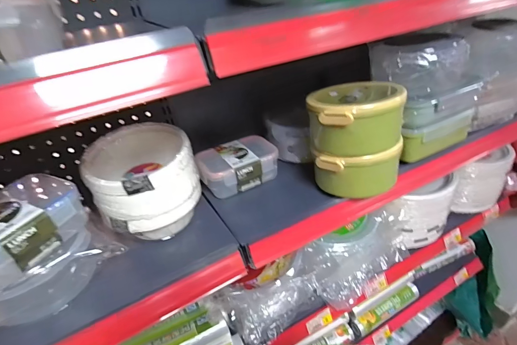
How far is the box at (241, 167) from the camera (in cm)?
61.9
